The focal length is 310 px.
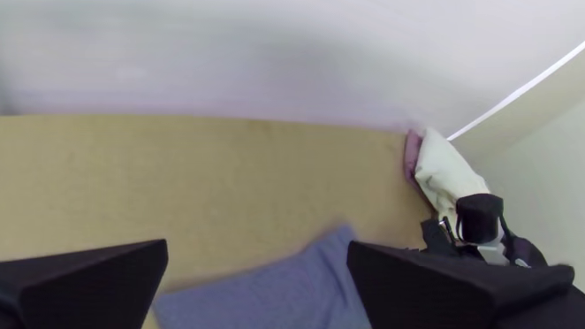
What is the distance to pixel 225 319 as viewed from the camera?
13.34 inches

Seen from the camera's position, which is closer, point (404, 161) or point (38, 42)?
point (38, 42)

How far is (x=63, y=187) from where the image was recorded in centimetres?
30.4

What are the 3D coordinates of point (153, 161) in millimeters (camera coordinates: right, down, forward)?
(-187, -5, 381)

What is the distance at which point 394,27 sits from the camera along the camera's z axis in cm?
47.7

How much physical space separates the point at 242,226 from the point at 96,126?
0.822 ft

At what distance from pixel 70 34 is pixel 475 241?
2.014ft

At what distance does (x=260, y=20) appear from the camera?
404 millimetres

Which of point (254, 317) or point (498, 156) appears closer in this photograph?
point (254, 317)

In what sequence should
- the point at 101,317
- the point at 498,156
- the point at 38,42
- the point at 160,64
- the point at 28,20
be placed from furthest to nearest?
the point at 498,156, the point at 160,64, the point at 38,42, the point at 28,20, the point at 101,317

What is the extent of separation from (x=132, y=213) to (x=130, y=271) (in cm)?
30.9

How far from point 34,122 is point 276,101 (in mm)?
444

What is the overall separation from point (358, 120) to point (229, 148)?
42.5 cm

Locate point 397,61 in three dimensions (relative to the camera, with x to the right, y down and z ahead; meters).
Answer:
(0.216, -0.207, 0.571)

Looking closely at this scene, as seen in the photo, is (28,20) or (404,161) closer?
(28,20)

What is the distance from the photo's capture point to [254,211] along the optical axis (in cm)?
42.5

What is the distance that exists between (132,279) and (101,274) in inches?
0.63

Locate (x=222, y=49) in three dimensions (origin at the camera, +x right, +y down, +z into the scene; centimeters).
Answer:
(-10.4, -17.7, 43.7)

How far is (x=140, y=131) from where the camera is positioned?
0.389 metres

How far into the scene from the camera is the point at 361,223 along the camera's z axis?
51.3cm

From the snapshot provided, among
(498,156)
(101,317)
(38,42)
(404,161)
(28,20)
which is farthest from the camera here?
(498,156)

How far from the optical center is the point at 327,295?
0.407m

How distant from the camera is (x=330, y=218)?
1.596 feet
